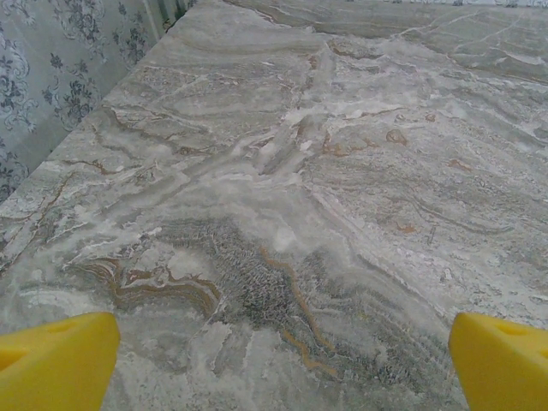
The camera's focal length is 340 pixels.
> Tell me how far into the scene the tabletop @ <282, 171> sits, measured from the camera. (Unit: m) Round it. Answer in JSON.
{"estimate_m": 0.21}
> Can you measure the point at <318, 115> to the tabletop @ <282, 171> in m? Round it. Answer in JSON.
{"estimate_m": 0.06}
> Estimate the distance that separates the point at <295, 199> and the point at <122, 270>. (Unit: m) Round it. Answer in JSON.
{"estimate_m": 0.10}
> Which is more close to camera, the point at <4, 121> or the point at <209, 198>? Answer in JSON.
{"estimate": "point at <209, 198>"}
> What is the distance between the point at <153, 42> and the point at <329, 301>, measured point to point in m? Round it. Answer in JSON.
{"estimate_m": 0.42}
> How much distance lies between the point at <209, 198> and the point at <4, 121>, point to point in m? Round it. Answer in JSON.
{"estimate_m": 0.20}
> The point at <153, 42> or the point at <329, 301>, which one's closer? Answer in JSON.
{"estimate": "point at <329, 301>"}
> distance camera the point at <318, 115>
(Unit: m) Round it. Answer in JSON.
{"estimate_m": 0.25}
